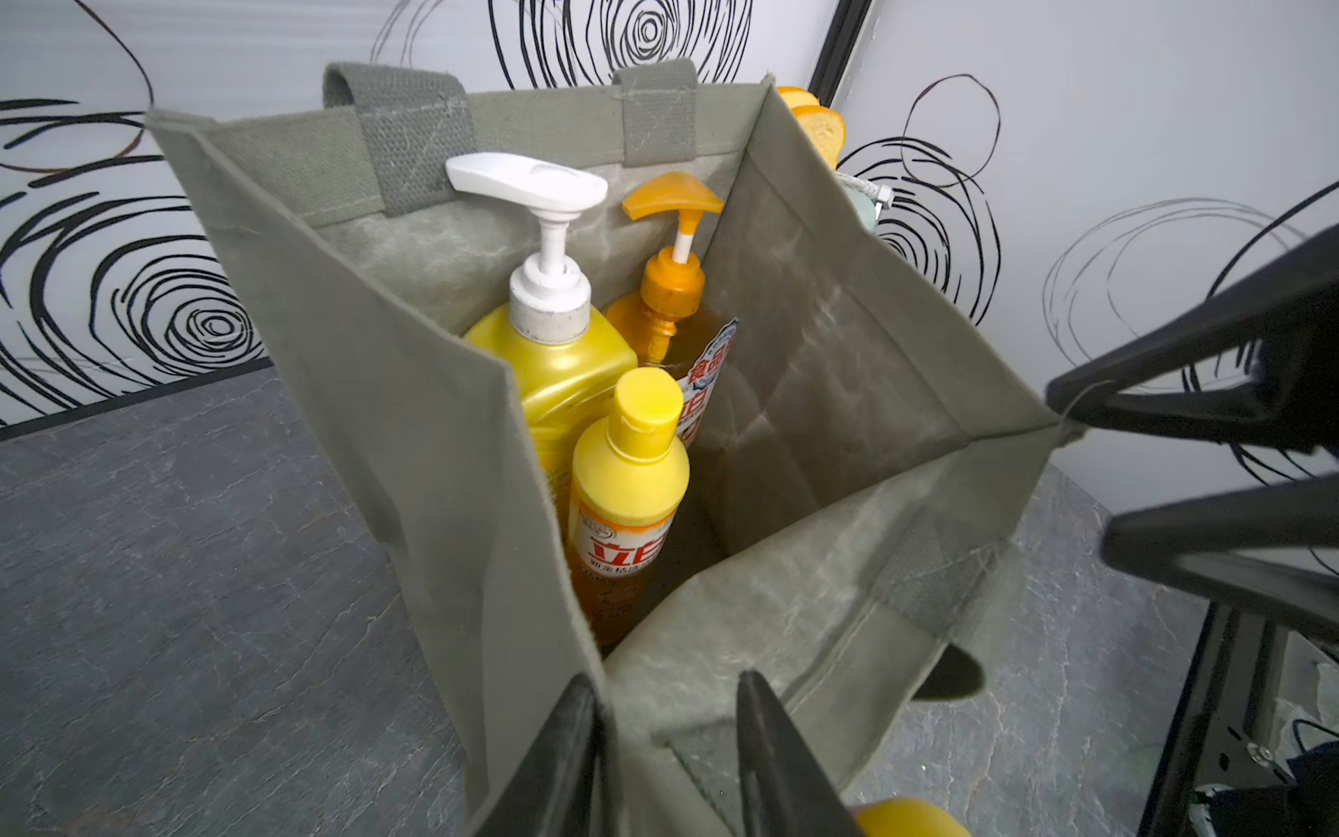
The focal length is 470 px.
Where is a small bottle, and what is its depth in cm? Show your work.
Pixel: (630, 460)
Endpoints: (572, 486), (669, 526)
Size in pixels = √((669 − 572)² + (526 − 486)²) = 105 px
Physical size ≈ 4.7 cm
Depth = focal length × physical size / size in pixels = 470 × 4.7 / 105 = 21.0 cm
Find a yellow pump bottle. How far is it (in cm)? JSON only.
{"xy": [546, 333], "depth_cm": 20.3}
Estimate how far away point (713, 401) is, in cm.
34.5
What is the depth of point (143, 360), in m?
0.412
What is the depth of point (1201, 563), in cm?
12.0
